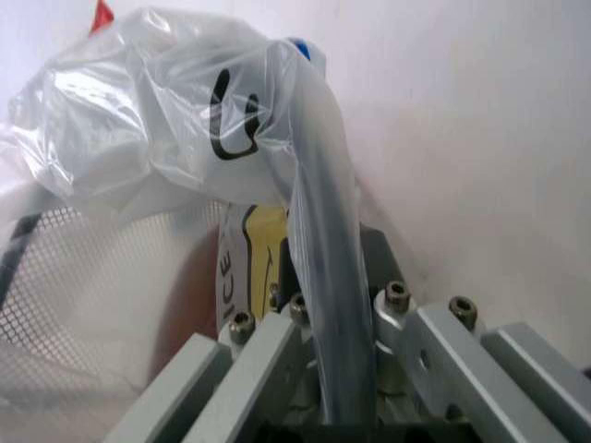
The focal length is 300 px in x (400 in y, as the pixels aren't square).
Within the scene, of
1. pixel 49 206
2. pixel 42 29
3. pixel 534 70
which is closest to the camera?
pixel 49 206

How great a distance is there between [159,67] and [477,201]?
33.0 centimetres

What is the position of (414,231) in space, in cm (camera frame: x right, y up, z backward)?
(14.5, -0.7, -35.8)

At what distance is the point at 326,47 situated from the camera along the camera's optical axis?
319mm

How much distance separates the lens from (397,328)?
0.288 feet

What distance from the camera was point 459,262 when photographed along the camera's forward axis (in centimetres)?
35.5

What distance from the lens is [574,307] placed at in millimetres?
336

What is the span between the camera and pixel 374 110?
327 millimetres

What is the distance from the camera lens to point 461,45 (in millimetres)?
287

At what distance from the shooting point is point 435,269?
365 millimetres

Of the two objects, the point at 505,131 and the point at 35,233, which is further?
the point at 505,131

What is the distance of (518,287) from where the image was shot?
346 millimetres

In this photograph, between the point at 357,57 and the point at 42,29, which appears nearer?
the point at 357,57

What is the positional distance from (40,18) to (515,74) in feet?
1.908

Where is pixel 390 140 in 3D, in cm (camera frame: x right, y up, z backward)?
(10.8, 6.9, -33.2)

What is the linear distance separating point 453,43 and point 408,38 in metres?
0.042

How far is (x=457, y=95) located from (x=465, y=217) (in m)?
0.103

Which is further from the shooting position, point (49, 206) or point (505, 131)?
point (505, 131)

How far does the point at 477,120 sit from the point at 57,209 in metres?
0.356

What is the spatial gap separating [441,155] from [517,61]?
0.293 feet

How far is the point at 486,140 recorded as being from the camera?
1.006 ft

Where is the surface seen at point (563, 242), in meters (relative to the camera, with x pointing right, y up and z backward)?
(0.290, -0.015, -0.317)

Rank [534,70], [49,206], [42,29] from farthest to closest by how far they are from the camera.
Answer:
[42,29], [534,70], [49,206]
